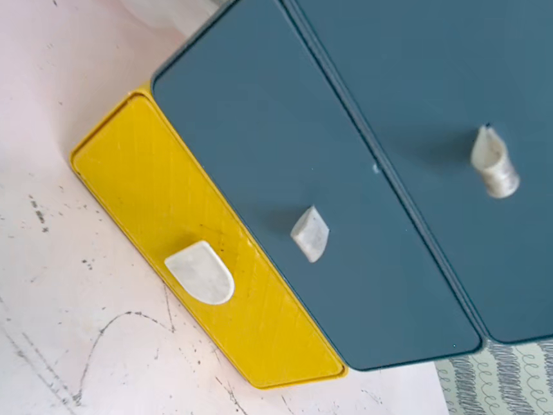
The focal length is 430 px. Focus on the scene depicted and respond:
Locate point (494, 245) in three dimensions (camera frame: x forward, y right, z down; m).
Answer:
(0.185, 0.086, 0.015)

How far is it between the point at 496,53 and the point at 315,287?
0.398 feet

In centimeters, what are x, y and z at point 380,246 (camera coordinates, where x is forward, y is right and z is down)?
(20.1, 4.5, 1.7)

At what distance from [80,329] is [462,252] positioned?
0.18m

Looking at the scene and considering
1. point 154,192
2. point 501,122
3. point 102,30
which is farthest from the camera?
point 102,30

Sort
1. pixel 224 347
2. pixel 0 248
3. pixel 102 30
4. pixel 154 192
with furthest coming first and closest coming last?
pixel 102 30
pixel 224 347
pixel 154 192
pixel 0 248

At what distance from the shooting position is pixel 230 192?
20.9 centimetres

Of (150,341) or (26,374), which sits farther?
(150,341)

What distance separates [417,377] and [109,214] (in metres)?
0.43

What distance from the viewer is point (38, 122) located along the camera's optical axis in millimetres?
234

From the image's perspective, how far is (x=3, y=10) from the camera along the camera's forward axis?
0.797 feet

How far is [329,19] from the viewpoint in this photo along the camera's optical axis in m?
0.16

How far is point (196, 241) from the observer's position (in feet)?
0.77

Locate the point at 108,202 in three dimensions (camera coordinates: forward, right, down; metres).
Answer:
(0.240, -0.097, -0.003)

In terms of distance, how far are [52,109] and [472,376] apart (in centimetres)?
62.5

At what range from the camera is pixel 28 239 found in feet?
0.67

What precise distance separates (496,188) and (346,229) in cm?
6.3

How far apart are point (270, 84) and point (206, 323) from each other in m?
0.15

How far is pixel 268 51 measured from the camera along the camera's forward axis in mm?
170

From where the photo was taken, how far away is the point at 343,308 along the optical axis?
225 millimetres

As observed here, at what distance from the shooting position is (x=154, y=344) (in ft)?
0.80

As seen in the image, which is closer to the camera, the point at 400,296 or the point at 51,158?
the point at 400,296

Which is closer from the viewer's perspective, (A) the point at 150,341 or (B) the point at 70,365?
(B) the point at 70,365
